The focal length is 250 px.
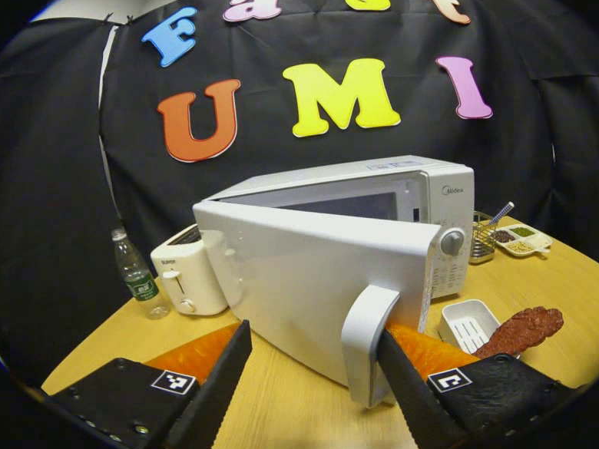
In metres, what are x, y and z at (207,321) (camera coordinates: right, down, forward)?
(-0.180, 0.215, 0.419)

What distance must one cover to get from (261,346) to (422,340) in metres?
0.31

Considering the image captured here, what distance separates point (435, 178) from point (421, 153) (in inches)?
20.49

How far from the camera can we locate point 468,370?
6.2 centimetres

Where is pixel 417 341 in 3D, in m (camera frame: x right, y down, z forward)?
(0.059, 0.069, 0.102)

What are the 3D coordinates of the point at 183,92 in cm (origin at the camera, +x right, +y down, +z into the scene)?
(-40.4, -49.9, 65.1)

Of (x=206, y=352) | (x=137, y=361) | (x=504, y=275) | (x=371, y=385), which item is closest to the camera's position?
(x=206, y=352)

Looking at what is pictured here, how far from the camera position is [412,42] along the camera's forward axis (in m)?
0.57

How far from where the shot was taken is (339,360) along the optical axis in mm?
200

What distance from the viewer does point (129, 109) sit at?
2.065ft

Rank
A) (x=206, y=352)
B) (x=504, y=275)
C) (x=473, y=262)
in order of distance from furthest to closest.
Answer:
1. (x=473, y=262)
2. (x=504, y=275)
3. (x=206, y=352)

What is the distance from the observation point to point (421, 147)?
0.69 m

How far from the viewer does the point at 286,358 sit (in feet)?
1.01

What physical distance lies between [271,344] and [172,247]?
0.27 m

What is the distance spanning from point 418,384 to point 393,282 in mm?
68

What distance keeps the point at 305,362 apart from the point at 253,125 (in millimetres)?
716

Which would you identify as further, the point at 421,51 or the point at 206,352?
the point at 421,51

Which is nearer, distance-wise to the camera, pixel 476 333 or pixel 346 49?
pixel 476 333

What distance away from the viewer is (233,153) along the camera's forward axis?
724mm

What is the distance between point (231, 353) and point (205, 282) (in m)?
0.34

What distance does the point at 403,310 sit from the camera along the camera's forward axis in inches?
4.97

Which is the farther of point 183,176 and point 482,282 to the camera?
point 183,176

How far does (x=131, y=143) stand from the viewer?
666 millimetres
